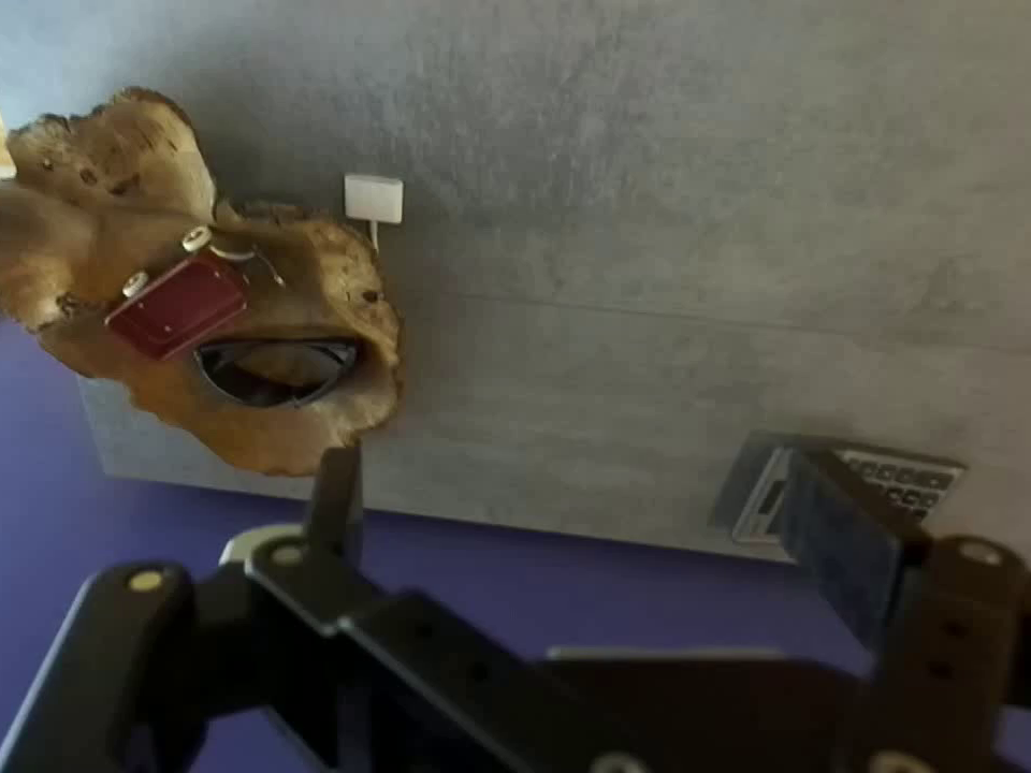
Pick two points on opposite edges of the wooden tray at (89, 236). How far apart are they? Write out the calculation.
Actual size ≈ 29.4 cm
Edges: (12, 159), (387, 420)
Size in pixels = √((387 − 12)² + (420 − 159)²) = 457 px
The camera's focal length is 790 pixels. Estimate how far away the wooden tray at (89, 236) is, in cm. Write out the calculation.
Depth = focal length × actual size ÷ size in pixels = 790 × 29.4 ÷ 457 = 50.8 cm
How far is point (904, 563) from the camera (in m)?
0.122
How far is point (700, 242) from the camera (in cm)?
50.9
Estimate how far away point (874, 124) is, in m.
0.453
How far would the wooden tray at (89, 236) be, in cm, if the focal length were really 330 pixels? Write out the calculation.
Depth = focal length × actual size ÷ size in pixels = 330 × 29.4 ÷ 457 = 21.2 cm
